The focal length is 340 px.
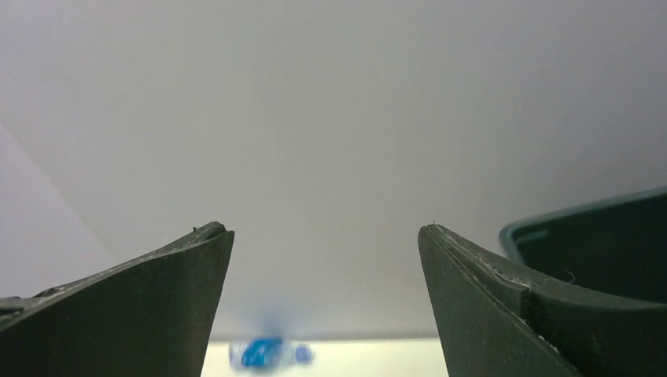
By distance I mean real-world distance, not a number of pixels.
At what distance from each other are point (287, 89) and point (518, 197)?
1.190ft

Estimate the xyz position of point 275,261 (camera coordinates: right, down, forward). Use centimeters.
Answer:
(-10.9, 14.5, 67.1)

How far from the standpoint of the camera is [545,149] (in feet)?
1.447

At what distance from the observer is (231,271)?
721 mm

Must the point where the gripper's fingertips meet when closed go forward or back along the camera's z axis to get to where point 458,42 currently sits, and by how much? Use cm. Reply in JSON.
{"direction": "forward", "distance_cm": 24.9}

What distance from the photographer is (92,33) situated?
20.13 inches

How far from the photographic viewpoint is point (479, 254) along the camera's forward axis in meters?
0.105

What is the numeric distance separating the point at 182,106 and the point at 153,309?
0.522 m

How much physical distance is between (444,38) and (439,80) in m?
0.050

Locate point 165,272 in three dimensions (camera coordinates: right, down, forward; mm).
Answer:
(-45, 23, 92)

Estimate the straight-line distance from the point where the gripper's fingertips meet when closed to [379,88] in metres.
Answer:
0.343

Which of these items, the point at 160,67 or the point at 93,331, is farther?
the point at 160,67

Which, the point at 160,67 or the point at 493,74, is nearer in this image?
the point at 493,74

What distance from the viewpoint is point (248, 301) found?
75.4cm

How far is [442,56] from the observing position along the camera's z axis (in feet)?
1.347

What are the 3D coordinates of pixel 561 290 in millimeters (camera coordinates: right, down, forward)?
(52, 23, 75)

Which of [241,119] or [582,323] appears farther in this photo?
[241,119]

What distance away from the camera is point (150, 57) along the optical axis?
50.8 cm

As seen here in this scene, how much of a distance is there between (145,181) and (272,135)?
303 millimetres

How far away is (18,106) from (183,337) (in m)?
0.772

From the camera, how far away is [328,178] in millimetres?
548

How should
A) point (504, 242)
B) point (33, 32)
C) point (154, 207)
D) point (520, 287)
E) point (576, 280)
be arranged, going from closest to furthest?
point (520, 287) → point (504, 242) → point (576, 280) → point (33, 32) → point (154, 207)

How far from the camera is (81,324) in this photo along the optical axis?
0.201 ft

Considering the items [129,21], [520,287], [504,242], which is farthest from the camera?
[129,21]

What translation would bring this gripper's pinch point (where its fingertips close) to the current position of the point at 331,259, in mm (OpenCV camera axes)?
(4, 114, 482)

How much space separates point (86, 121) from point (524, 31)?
700 mm

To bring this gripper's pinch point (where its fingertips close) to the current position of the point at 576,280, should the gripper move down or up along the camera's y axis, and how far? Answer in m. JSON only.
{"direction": "down", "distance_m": 0.084}
